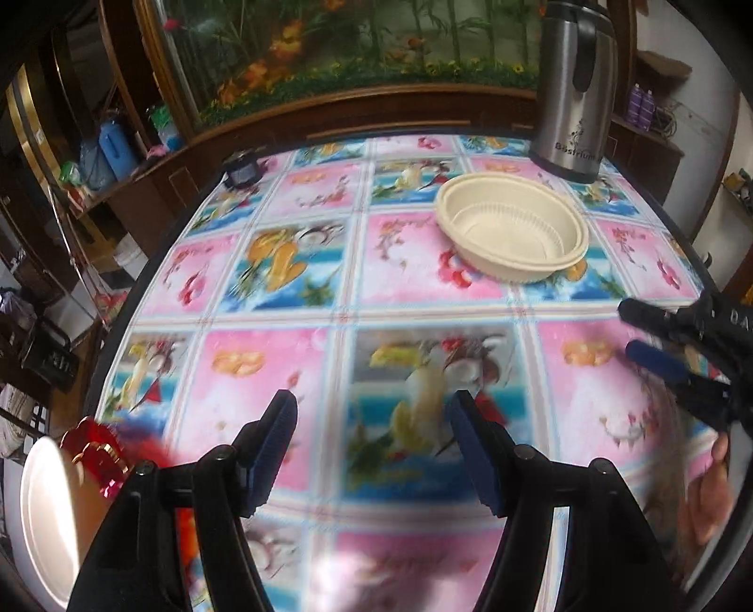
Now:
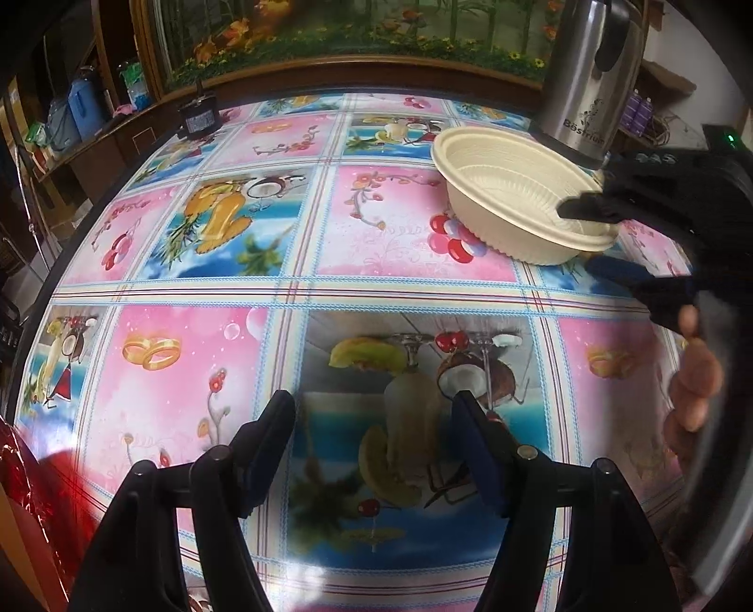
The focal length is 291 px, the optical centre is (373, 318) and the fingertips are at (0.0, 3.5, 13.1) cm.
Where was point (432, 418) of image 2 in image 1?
[440, 396]
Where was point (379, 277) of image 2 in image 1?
[403, 303]
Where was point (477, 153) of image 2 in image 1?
[475, 196]
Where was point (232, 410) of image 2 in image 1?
[306, 397]
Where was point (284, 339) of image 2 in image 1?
[340, 349]
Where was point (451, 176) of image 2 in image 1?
[449, 228]
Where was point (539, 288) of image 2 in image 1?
[523, 301]
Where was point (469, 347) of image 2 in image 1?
[466, 348]
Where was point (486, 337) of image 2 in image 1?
[479, 340]
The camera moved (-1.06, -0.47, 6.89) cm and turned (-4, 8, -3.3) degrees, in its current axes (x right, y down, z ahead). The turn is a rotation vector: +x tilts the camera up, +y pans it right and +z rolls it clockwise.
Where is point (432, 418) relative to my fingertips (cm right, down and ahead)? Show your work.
Match in image 1: (440, 396)
Lens distortion: small
Without the rotation = (440, 396) rotated by (4, -8, 3.3) degrees = (394, 376)
Shift in y = 376 - 418 = -42 px
Pixels from centre = 376 - 318 = 58 px
Depth = (focal length · move down - pixels from centre · move ahead) / shift = (291 · (-0.47) - 58 · 6.89) / (-42) = (-136.77 - 399.62) / (-42) = -536.39 / (-42) = 12.8 cm
Right of the camera ≈ 2.8 cm
Down from the camera ≈ 4.6 cm
From the fingertips = (right, down, depth) - fingertips = (2.8, 4.6, 12.8) - (0.0, 3.5, 13.1) = (2.8, 1.1, -0.3) cm
Is that point where the fingertips would close? maybe
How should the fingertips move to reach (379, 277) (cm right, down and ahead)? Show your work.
Match in image 1: (403, 303)
Lens distortion: small
Without the rotation = (403, 303) rotated by (4, -8, 3.3) degrees = (364, 283)
Shift in x = 364 - 379 = -15 px
Pixels from centre = 364 - 373 = -9 px
Depth = (focal length · move right - pixels from centre · move ahead) / shift = (291 · (-1.06) - (-9) · 6.89) / (-15) = (-308.46 - (-62.01)) / (-15) = -246.45 / (-15) = 16.4 cm
Right of the camera = (x - centre x) · depth / focal length = (379 - 373) · 16.4 / 291 = 0.3 cm
Down from the camera = (y - centre y) · depth / focal length = (277 - 318) · 16.4 / 291 = -2.3 cm
From the fingertips = (right, down, depth) - fingertips = (0.3, -2.3, 16.4) - (0.0, 3.5, 13.1) = (0.3, -5.8, 3.3) cm
Is that point where the fingertips would close? no
